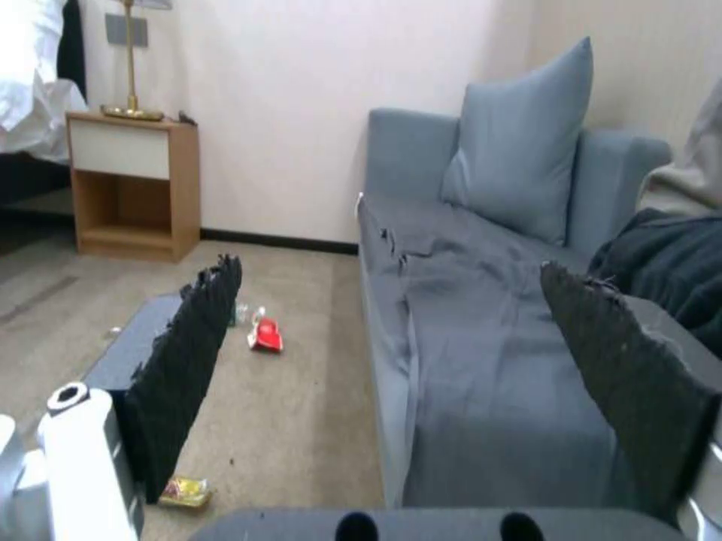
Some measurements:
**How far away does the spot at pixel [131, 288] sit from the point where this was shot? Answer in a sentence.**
It's roughly 4.5 feet from the lens.

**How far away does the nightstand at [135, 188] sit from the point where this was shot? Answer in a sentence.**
It's roughly 5.9 feet from the lens.

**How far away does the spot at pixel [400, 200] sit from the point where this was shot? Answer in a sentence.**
It's roughly 5.1 feet from the lens.

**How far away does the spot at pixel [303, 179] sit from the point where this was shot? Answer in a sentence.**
It's roughly 6.2 feet from the lens.

